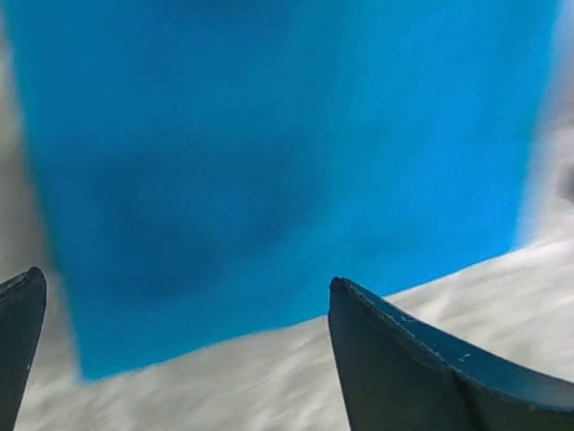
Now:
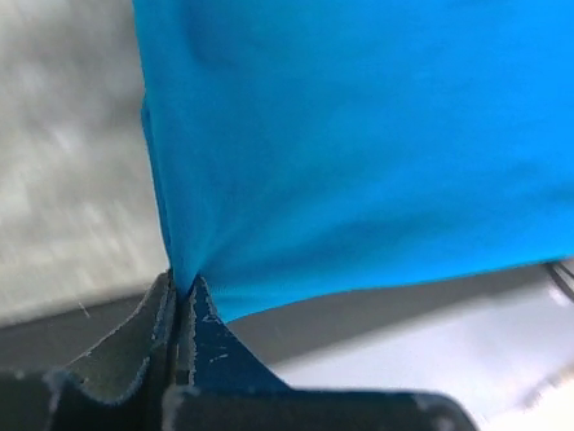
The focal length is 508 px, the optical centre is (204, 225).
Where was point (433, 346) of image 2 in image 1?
out of view
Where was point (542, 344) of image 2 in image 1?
out of view
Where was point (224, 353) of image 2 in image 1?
on the gripper
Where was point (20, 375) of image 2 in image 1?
on the gripper
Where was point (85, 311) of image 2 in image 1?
out of view
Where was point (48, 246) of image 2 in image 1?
out of view
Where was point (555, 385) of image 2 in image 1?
out of view
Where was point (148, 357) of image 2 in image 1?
on the gripper
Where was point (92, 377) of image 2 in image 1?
on the gripper
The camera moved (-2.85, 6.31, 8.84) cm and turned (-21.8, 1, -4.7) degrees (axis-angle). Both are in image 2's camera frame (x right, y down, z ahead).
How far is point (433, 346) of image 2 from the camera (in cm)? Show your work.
In image 1: out of view, so can't triangulate
Depth by eye ≈ 44.4 cm
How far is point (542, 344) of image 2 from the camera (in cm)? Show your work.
In image 1: out of view, so can't triangulate
Depth by eye ≈ 57.9 cm
